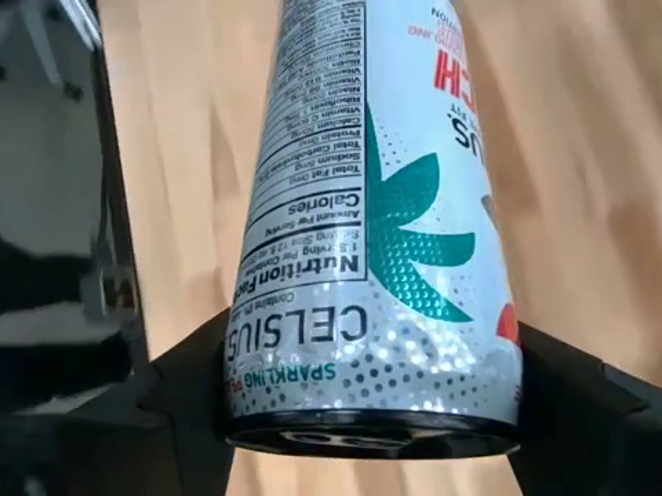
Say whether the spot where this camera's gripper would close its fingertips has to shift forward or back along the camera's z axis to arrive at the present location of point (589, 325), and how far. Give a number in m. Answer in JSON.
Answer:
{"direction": "forward", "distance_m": 0.258}

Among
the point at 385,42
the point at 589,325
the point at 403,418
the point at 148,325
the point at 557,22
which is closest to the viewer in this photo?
the point at 403,418

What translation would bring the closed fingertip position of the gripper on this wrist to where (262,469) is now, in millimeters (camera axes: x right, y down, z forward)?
(-74, 188, 305)

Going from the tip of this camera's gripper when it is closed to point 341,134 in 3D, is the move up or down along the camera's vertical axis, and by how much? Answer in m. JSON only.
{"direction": "up", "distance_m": 0.039}

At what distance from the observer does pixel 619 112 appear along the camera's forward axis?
38.4 cm

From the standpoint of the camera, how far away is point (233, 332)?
7.8 cm

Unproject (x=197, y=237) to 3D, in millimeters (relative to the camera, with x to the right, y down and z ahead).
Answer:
(-139, -11, 466)

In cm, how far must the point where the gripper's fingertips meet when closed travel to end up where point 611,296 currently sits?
33.9

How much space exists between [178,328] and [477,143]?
42.1 centimetres

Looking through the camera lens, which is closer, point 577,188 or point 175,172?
point 577,188

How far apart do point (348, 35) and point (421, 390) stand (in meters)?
0.075

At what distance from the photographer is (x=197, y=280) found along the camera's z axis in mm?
459

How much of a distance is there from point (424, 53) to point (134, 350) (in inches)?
18.09

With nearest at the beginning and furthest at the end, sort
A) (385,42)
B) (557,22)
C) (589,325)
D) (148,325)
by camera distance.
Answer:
(385,42) < (589,325) < (557,22) < (148,325)

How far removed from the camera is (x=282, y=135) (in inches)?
3.55

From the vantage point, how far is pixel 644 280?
0.361m

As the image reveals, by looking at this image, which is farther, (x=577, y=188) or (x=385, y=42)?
(x=577, y=188)

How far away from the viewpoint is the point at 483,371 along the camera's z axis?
6.8cm

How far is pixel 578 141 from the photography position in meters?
0.389

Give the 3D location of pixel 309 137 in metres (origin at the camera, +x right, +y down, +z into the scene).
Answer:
(-0.004, -0.021, 0.085)

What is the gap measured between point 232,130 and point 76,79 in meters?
0.230

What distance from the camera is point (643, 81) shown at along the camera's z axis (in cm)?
38.2

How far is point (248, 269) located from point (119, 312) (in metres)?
0.424

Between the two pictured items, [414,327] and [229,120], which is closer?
[414,327]

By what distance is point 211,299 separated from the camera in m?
0.452

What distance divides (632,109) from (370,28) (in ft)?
1.266

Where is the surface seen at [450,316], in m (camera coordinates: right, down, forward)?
(0.018, 0.011, 0.069)
